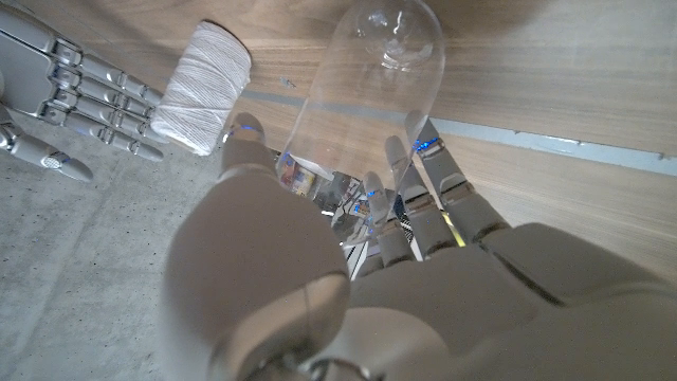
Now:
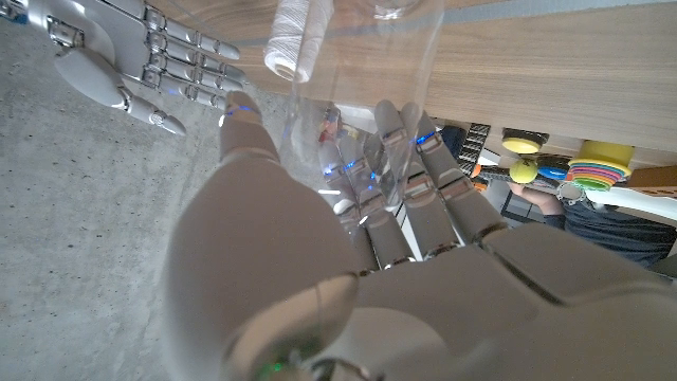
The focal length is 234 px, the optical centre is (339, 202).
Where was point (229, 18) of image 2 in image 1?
[151, 56]
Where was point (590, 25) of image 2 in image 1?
[501, 155]
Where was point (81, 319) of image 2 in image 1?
out of view
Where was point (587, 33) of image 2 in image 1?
[499, 159]
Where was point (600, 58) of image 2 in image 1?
[512, 180]
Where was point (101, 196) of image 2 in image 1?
out of view
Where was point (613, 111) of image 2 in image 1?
[526, 219]
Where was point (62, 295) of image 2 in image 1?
out of view
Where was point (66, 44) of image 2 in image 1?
out of view
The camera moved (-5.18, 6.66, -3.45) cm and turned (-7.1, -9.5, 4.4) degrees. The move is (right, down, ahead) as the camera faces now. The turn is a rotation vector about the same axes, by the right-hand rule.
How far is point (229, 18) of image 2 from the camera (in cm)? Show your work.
Match in image 1: (151, 56)
Lens distortion: small, but non-square pixels can throw off triangulation
Depth by eye ≈ 42.2 cm
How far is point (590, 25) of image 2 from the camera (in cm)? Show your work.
Match in image 1: (501, 155)
Lens distortion: small, but non-square pixels can throw off triangulation
Depth by eye ≈ 19.4 cm
